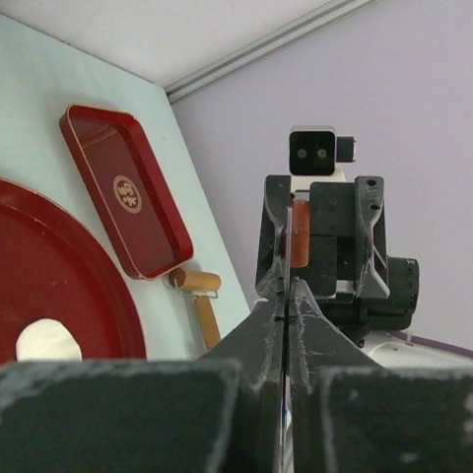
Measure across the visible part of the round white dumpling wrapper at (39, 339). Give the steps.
True size ≈ 5.2 cm
Endpoints: (17, 340), (74, 339)
Size in pixels = √((74 − 17)² + (340 − 339)²) = 57 px
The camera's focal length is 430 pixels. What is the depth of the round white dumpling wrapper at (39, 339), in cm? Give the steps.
Depth = focal length × true size ÷ size in pixels = 430 × 5.2 ÷ 57 = 39.2 cm
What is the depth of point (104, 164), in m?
0.566
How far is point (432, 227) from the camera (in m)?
0.796
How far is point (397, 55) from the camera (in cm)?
77.8
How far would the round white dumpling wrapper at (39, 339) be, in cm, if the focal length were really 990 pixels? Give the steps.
Depth = focal length × true size ÷ size in pixels = 990 × 5.2 ÷ 57 = 90.3 cm
